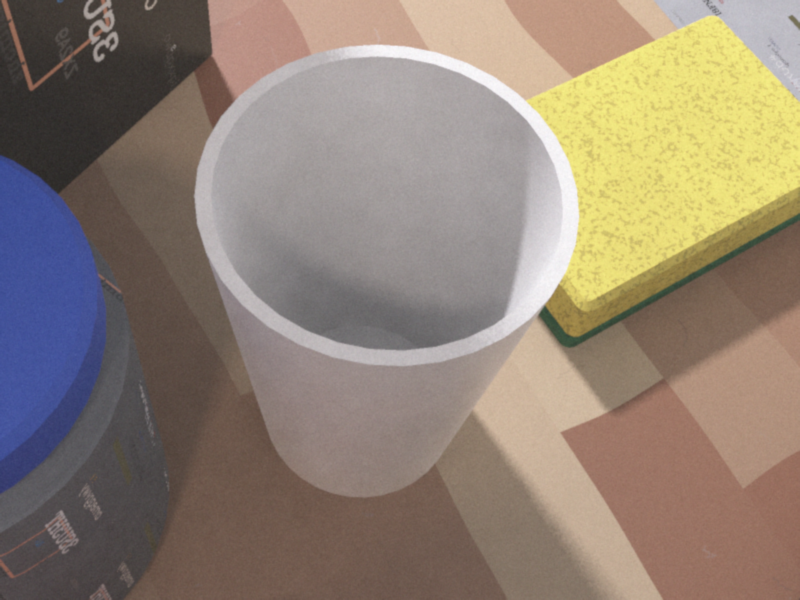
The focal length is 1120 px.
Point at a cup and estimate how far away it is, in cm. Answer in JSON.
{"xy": [380, 251], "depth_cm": 28.0}
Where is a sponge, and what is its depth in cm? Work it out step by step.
Location: (668, 171)
Endpoints: (591, 70), (705, 272)
Size in pixels = √((705 − 591)² + (272 − 70)²) = 232 px
True size ≈ 6.8 cm
Depth = focal length × true size ÷ size in pixels = 1120 × 6.8 ÷ 232 = 32.8 cm
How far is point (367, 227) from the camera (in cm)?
27.2
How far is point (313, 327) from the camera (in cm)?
30.0
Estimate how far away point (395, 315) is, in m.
0.30
